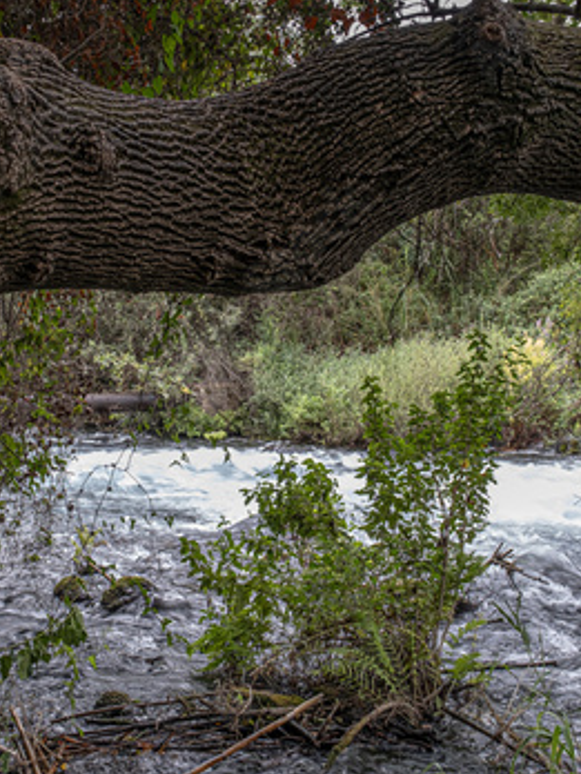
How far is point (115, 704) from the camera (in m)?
3.370
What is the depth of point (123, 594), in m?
4.758
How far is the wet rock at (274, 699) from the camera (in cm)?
322.9
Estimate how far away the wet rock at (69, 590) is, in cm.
477.0
